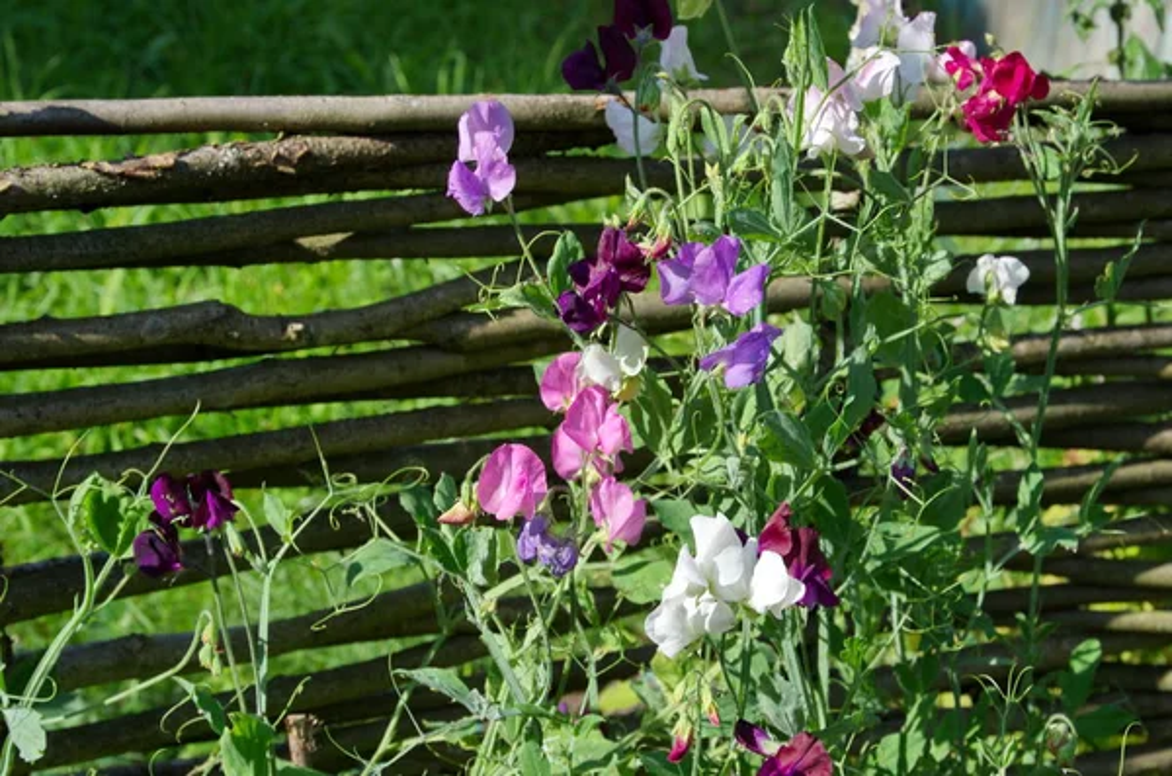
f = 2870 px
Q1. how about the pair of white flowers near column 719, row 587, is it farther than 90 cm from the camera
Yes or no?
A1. Yes.

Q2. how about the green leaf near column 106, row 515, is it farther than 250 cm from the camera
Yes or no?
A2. No.

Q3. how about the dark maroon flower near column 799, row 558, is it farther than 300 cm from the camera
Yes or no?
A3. No.

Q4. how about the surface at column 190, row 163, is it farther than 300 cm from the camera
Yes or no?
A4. No.

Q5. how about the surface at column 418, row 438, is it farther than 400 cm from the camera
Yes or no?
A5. No.

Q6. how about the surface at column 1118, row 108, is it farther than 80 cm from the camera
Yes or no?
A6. Yes.

